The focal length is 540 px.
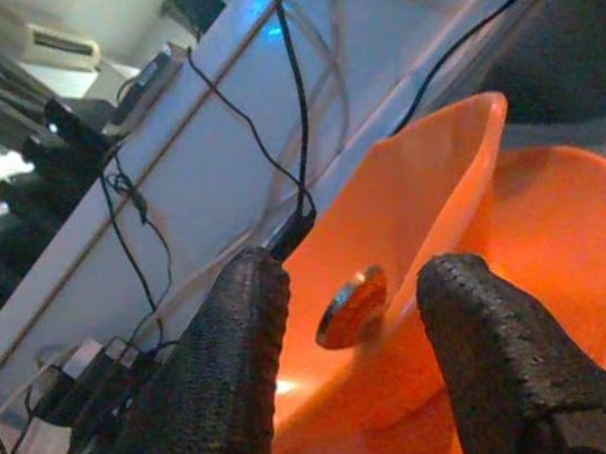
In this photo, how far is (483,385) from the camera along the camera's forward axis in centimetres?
7.2

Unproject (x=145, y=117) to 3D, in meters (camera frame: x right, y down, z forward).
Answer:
(-0.177, -0.124, 0.597)

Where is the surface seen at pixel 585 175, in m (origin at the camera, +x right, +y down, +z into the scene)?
(0.106, -0.019, 0.193)

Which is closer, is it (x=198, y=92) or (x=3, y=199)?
(x=198, y=92)

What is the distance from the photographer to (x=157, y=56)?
550mm

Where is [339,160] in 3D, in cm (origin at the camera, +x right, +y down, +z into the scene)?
(4.4, -7.8, 61.6)

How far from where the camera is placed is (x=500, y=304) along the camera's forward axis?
0.252ft

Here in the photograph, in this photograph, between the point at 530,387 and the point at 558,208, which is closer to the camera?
the point at 530,387

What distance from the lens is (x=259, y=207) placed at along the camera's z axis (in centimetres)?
63.5

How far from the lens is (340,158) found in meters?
0.615

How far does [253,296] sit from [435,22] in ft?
1.886

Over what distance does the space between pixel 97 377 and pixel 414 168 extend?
0.481m

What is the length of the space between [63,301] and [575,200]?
2.111 feet

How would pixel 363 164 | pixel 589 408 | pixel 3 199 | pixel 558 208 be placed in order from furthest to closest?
pixel 3 199 → pixel 363 164 → pixel 558 208 → pixel 589 408

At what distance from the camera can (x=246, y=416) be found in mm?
64

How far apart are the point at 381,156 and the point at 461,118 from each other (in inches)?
3.17

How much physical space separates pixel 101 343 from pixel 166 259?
0.498ft

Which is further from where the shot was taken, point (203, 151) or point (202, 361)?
point (203, 151)

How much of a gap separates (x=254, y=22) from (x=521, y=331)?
1.840ft

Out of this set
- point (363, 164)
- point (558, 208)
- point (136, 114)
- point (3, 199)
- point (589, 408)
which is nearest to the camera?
point (589, 408)

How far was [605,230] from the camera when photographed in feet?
0.552

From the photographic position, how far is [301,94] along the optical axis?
20.71 inches

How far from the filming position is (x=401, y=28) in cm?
58.7
